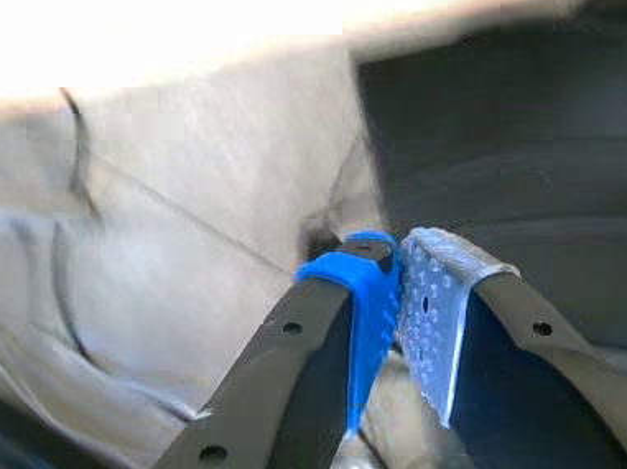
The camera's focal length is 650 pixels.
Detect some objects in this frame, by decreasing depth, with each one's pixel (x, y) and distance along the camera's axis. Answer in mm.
- black cable: [79, 171], 883 mm
- black cable: [58, 257], 882 mm
- white cable: [175, 405], 880 mm

